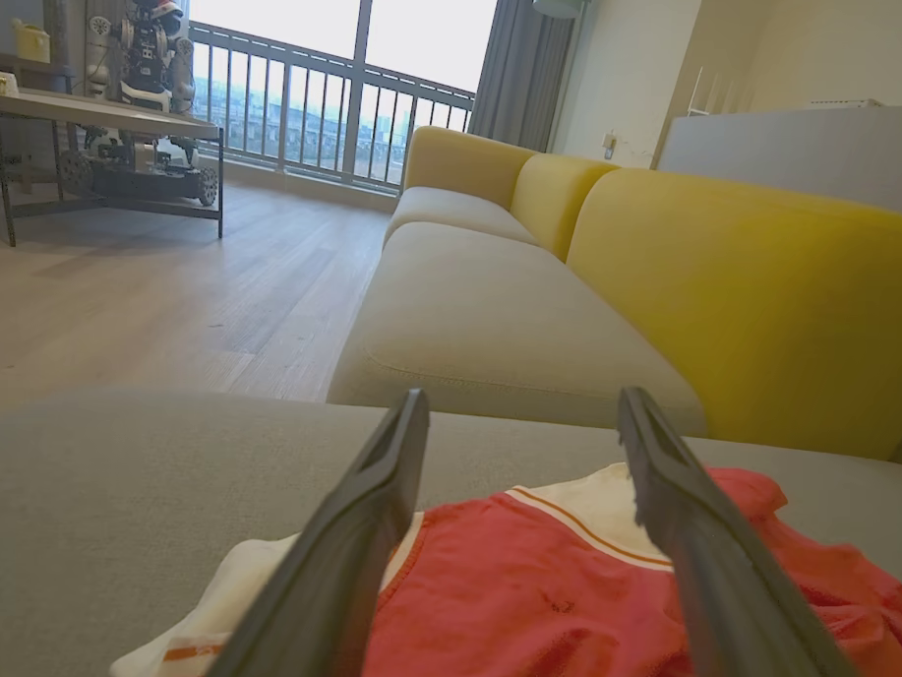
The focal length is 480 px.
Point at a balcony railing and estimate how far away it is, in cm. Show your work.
Pixel: (276, 86)
Edges: (305, 172), (334, 56)
Size in the image = sqrt((334 - 305)^2 + (172 - 56)^2) = 120 px
Physical size: about 70.5 cm
Distance from the camera = focal length * physical size / size in the image = 480 * 70.5 / 120 = 282.0 cm
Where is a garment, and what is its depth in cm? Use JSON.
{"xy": [530, 604], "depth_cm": 25.0}
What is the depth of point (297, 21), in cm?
275.5
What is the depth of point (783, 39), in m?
1.385
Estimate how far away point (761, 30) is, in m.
1.505
